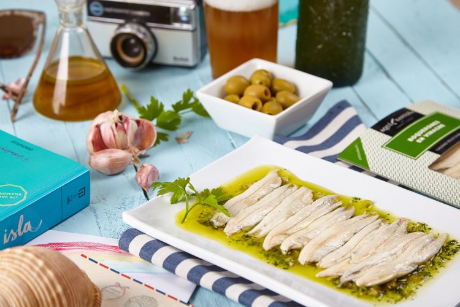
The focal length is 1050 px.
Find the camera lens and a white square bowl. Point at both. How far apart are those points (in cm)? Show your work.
Camera lens: pixel (133, 45), depth ≈ 97.3 cm
White square bowl: pixel (261, 120), depth ≈ 84.3 cm
Offset across the image ≈ 13.6 cm
Depth offset = 97.3 - 84.3 = 13.0 cm
Straight-line distance = √(offset across the image² + depth offset²) = √(13.6² + 13.0²) = 18.8 cm
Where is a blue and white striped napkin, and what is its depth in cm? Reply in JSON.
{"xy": [227, 280], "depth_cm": 69.9}
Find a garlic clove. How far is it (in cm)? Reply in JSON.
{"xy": [110, 161], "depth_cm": 81.3}
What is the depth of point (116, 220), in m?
0.779
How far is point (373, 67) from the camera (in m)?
1.002
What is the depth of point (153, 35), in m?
0.959
